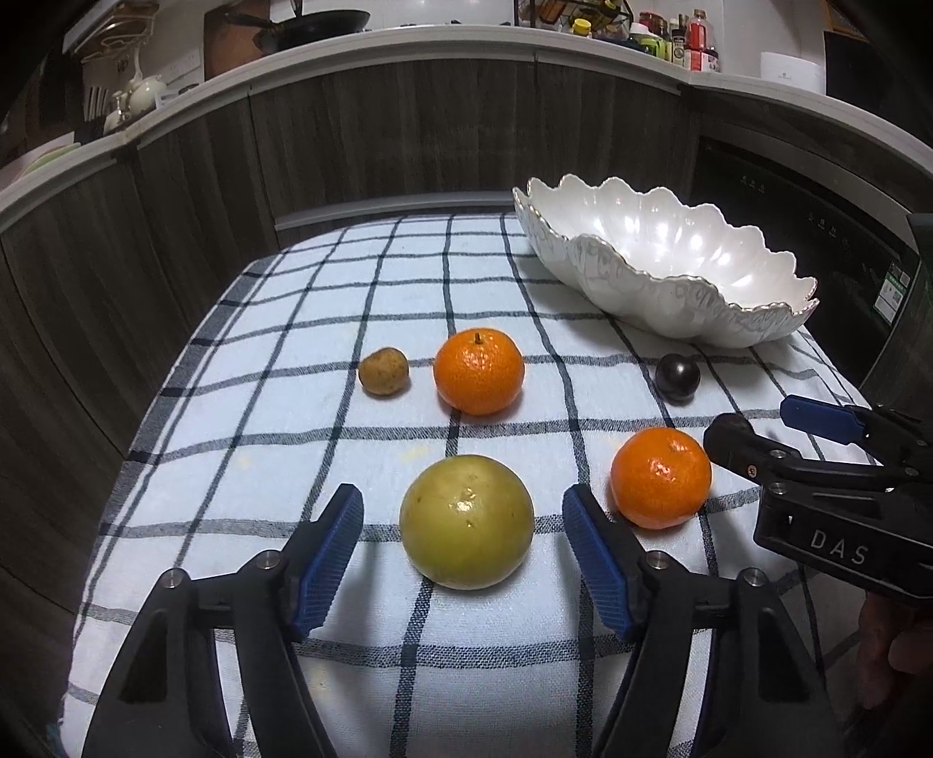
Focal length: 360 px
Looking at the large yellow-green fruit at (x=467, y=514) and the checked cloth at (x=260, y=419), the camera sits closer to the large yellow-green fruit.
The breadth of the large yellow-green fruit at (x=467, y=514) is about 44 mm.
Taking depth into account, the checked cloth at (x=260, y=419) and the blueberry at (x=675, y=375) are 239 mm apart.
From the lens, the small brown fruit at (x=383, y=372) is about 184 mm away.
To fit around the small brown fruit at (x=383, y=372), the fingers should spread 28 mm.
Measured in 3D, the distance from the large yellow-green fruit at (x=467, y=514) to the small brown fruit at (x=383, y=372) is 103 mm.
